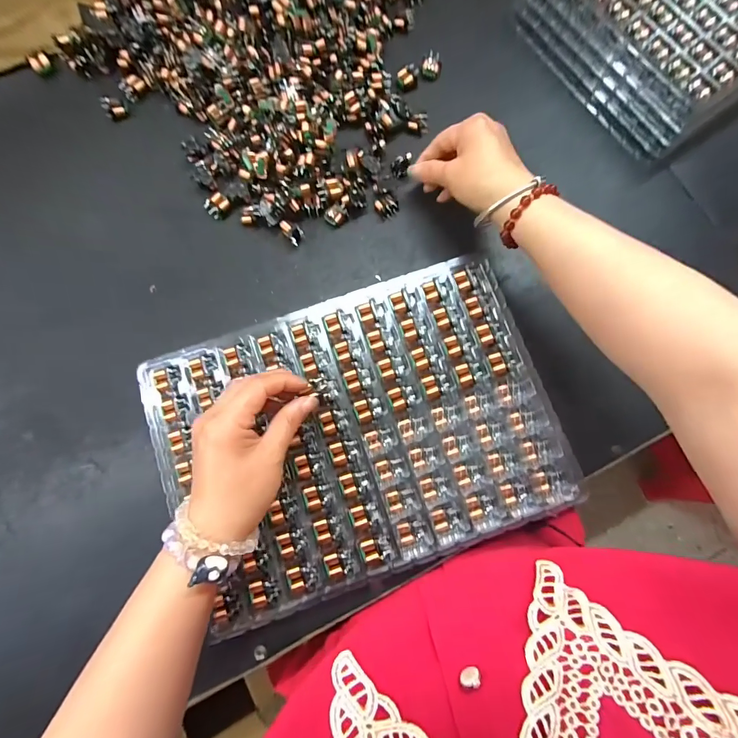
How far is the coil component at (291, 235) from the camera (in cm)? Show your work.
Opposite edges: (281, 220), (300, 243)
True size ≈ 3.0 cm
Size in pixels = √((300 − 281)² + (243 − 220)²) = 30 px
Focal length ≈ 360 px
Distance = focal length × true size / size in pixels = 360 × 3.0 / 30 = 36.0 cm
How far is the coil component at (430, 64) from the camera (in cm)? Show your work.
Opposite edges: (430, 50), (430, 81)
True size ≈ 3.6 cm
Size in pixels = 81 − 50 = 31 px
Distance = focal length × true size / size in pixels = 360 × 3.6 / 31 = 41.8 cm
